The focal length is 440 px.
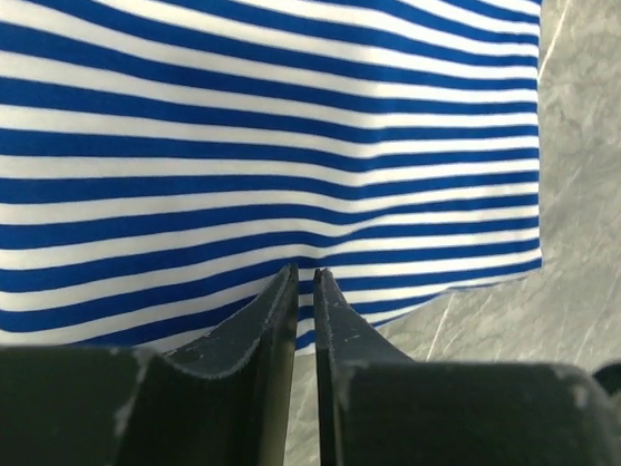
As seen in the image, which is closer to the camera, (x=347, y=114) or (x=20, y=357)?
(x=20, y=357)

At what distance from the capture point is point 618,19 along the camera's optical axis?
0.25 metres

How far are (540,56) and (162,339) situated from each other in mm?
220

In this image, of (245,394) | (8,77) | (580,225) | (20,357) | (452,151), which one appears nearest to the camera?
(20,357)

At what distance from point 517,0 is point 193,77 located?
0.15 metres

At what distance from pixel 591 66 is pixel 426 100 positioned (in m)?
0.15

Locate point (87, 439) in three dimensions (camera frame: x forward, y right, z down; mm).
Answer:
(31, -16, 15)

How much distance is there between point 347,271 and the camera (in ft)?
0.55

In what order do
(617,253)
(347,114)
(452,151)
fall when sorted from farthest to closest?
(617,253) > (452,151) > (347,114)

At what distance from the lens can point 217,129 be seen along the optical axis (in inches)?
4.98

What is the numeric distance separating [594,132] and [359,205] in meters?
0.20

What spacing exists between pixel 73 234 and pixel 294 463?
5.83 inches

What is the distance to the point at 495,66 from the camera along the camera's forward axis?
0.617 feet

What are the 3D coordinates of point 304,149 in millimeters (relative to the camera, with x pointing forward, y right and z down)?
(145, -2, -28)

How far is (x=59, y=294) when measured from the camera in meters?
0.11

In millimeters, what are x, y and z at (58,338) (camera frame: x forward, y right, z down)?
(111, -63, 26)

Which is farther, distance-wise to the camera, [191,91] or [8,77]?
[191,91]

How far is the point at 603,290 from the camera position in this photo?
1.181 ft

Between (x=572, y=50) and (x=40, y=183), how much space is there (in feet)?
0.85

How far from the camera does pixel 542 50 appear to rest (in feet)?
0.71

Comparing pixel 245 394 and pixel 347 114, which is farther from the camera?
pixel 347 114

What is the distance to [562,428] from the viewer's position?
30 mm

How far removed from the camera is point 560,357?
347 mm
